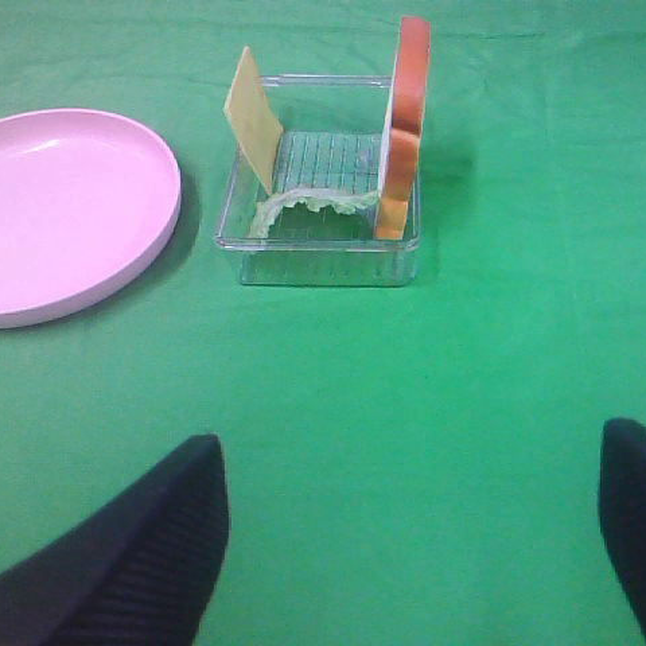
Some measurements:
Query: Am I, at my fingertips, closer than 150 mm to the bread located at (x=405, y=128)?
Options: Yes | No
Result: No
